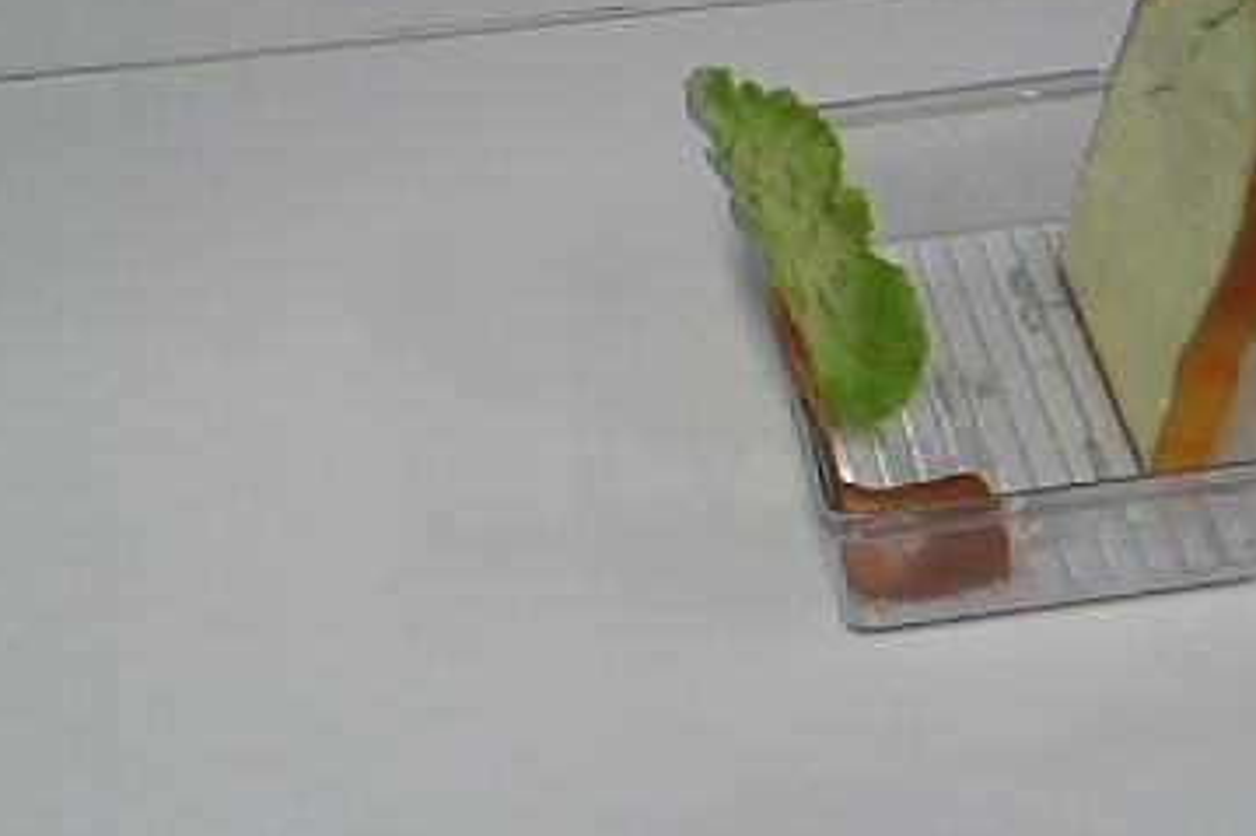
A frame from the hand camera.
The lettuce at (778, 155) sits 50cm from the camera.
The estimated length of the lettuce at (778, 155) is 11cm.
